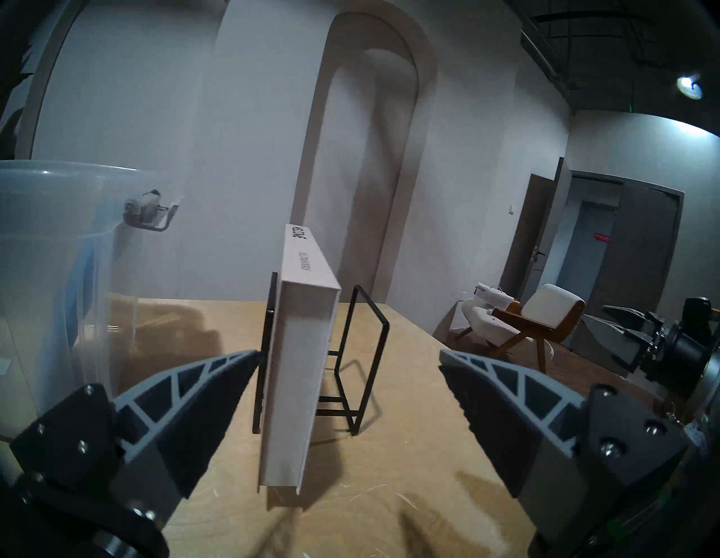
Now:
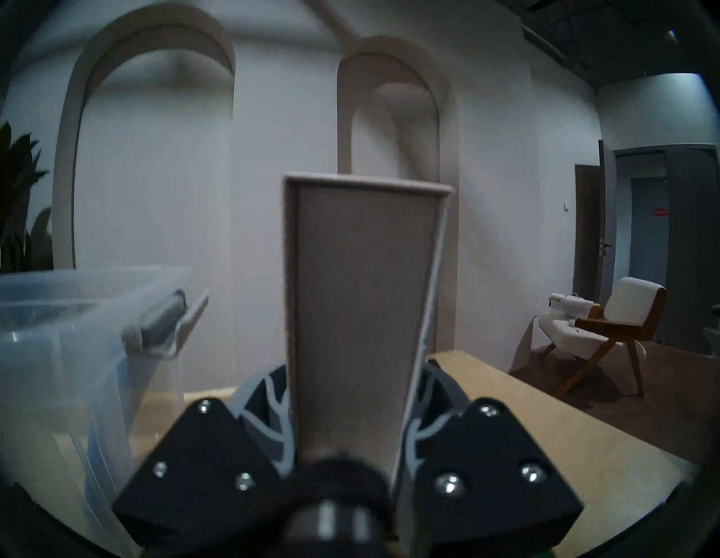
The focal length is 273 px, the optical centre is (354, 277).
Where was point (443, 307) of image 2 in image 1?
[381, 275]
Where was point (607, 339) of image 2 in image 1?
[518, 332]
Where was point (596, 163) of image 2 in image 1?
[551, 178]
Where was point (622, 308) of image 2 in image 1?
[540, 310]
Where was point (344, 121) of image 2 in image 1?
[326, 73]
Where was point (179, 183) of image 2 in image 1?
[145, 98]
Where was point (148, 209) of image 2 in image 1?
[110, 120]
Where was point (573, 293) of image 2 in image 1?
[498, 287]
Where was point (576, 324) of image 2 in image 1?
[494, 313]
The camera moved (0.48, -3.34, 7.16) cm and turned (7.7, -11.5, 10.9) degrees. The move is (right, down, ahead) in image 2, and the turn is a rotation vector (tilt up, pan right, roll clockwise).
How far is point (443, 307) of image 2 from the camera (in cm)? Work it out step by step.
In image 1: (381, 275)
Lens distortion: small
Without the rotation = (381, 275) rotated by (-7.7, 11.5, -10.9) degrees = (441, 302)
Shift in y = 302 - 307 = -5 px, too small to triangulate
Depth ~ 181.9 cm
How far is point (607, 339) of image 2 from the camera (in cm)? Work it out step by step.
In image 1: (518, 332)
Lens distortion: too large to triangulate
Depth ~ 151.1 cm
